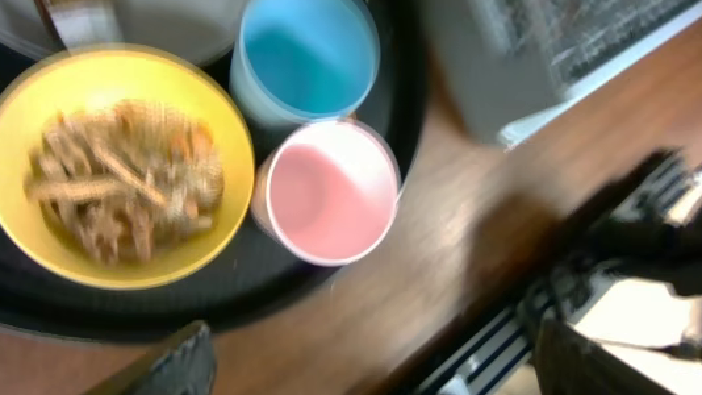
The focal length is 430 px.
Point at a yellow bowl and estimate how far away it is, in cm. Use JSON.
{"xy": [80, 80], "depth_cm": 22.1}
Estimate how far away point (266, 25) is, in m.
0.253
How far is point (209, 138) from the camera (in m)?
0.263
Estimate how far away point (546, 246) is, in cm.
43.9
